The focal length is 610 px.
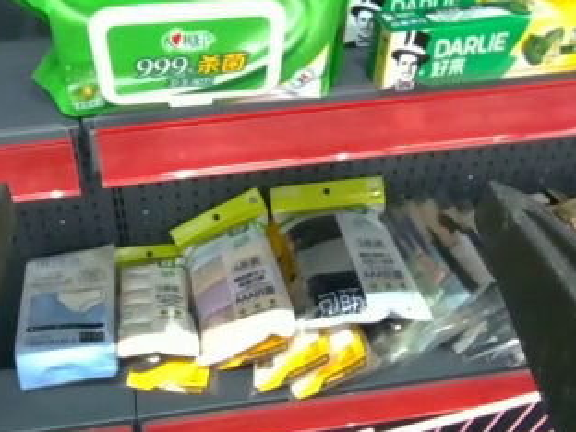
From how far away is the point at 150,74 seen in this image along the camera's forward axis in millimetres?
373

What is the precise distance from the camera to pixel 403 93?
17.47 inches

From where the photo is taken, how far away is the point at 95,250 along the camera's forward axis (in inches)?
31.17

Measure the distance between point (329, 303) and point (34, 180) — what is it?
41.2cm

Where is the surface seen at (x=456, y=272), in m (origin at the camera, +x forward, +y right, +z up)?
(0.832, 0.215, -0.074)

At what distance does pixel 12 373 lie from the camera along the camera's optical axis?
70.1 centimetres

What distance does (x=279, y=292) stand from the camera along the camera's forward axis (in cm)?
73.9

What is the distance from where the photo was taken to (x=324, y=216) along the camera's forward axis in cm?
82.7

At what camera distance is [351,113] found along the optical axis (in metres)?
0.43

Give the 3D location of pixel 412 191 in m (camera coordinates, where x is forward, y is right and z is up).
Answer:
(0.950, 0.182, 0.036)

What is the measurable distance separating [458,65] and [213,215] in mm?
453

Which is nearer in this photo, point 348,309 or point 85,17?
point 85,17

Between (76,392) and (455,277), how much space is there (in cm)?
49.4

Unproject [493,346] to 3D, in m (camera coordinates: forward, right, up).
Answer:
(0.796, 0.249, -0.161)

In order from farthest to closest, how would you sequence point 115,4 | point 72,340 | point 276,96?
point 72,340, point 276,96, point 115,4

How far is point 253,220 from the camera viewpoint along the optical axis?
32.00 inches

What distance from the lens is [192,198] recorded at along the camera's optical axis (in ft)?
2.74

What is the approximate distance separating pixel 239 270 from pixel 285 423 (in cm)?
18.9

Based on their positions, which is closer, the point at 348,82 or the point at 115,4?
the point at 115,4

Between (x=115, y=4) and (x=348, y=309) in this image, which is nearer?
(x=115, y=4)

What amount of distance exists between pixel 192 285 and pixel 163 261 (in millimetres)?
63

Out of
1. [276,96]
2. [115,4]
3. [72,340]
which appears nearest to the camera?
[115,4]

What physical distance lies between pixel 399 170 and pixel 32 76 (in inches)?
23.44
